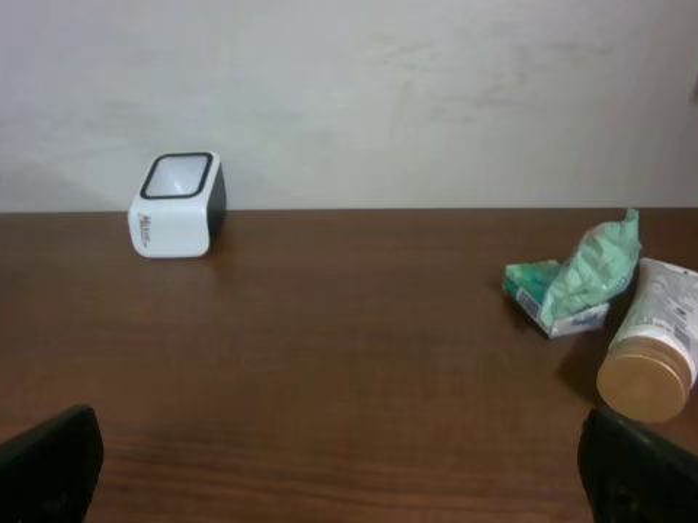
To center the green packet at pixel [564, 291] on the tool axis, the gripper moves 6.8in right and 3.9in down.
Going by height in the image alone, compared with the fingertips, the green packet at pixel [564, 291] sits higher.
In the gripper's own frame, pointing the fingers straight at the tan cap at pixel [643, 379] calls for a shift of 7.5in right and 4.6in down.
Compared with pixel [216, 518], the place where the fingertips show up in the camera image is higher.
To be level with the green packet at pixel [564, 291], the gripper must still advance 9.6in.
